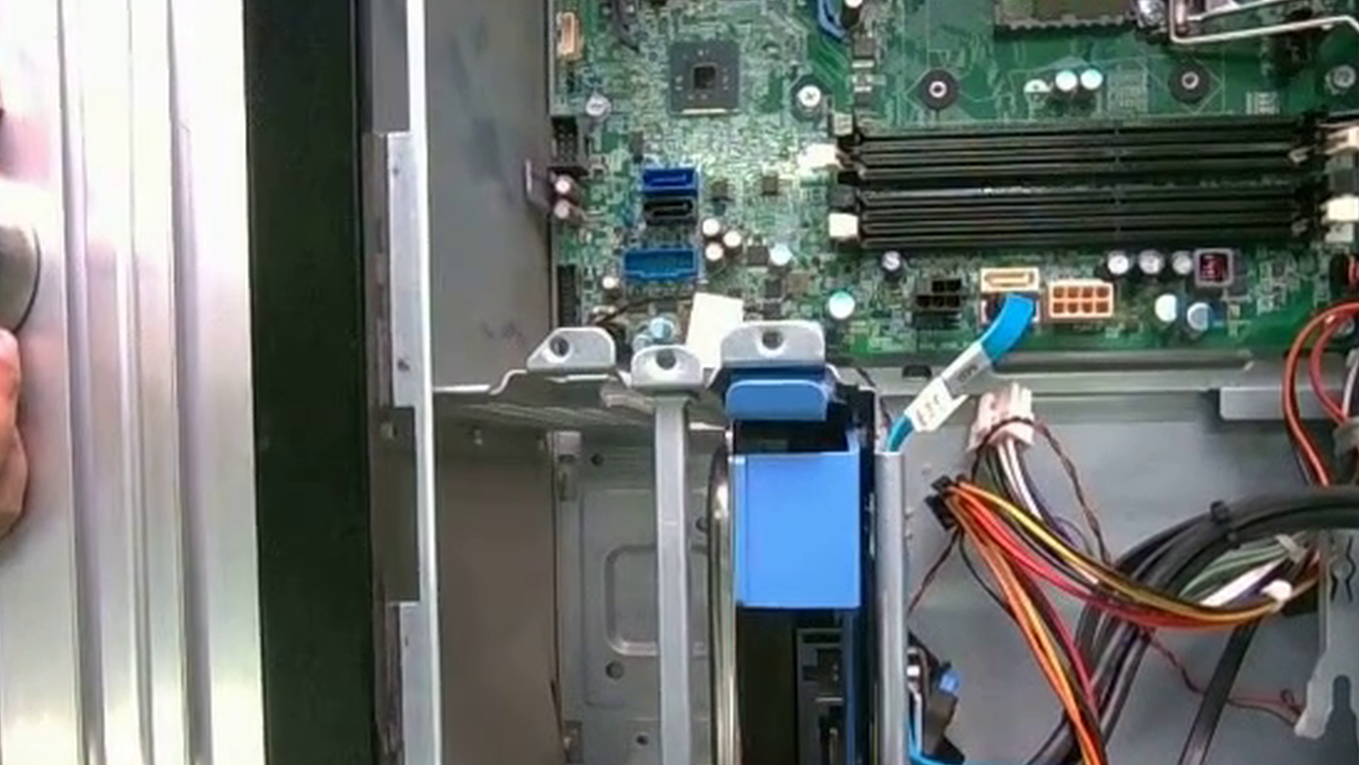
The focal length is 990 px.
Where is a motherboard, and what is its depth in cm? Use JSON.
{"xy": [865, 113], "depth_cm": 30.0}
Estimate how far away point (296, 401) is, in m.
0.154
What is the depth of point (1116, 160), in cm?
29.1
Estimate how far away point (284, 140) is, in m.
0.153
